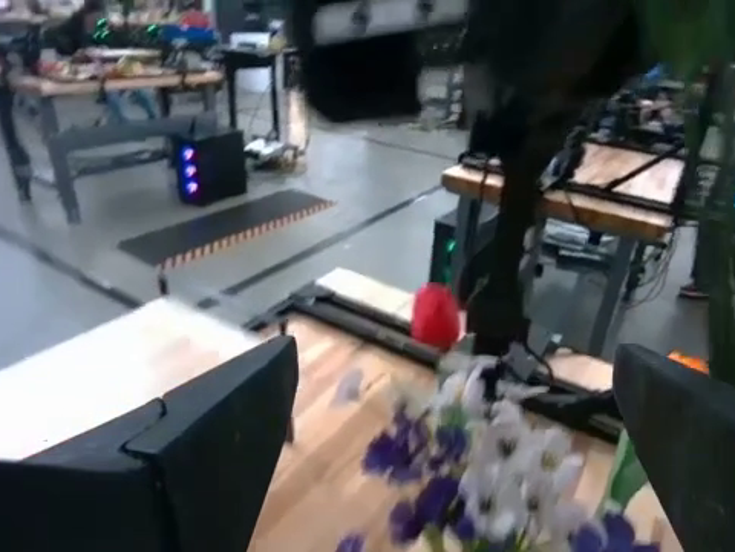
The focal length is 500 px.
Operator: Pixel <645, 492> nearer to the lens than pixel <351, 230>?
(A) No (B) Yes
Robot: B
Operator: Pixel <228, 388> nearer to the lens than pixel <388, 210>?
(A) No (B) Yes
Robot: B
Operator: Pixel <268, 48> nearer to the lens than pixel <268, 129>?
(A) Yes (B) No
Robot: A
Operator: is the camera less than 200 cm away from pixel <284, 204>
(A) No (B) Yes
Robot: A
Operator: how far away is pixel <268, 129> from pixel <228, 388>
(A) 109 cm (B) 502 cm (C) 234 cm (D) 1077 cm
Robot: B
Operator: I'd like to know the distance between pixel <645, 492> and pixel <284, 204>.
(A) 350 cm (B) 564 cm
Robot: A
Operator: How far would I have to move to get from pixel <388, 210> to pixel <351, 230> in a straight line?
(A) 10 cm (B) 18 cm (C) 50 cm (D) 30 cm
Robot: C
